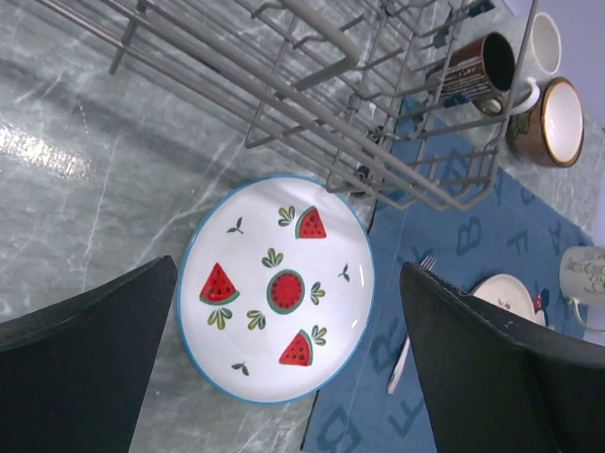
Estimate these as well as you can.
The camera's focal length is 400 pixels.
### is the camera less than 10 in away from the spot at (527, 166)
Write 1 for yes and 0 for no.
0

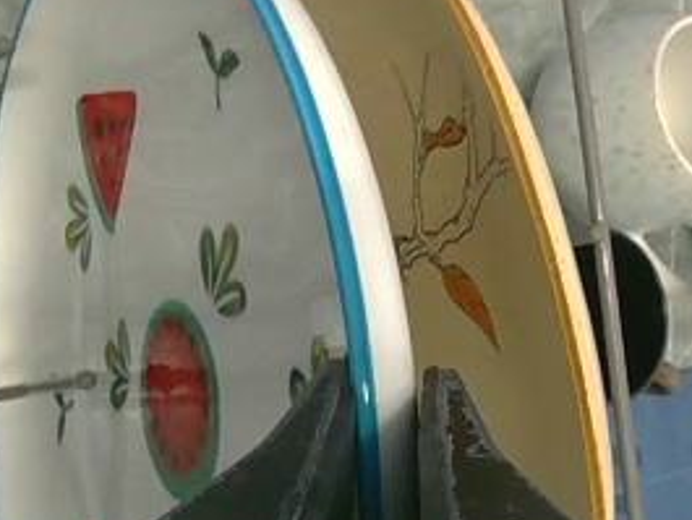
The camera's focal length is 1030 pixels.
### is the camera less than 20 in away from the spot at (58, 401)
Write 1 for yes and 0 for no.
1

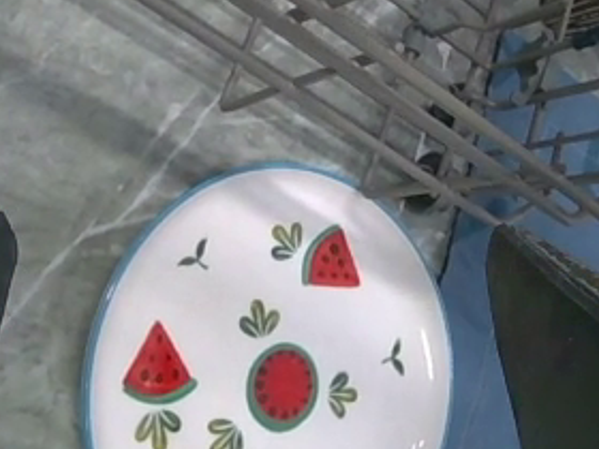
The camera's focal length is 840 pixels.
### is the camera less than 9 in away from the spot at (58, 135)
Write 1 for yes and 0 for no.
0

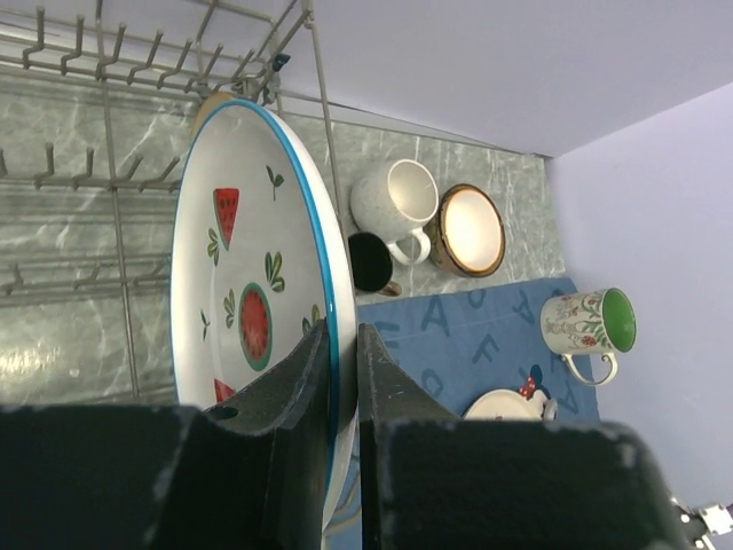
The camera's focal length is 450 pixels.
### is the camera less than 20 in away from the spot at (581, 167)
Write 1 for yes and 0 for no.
0

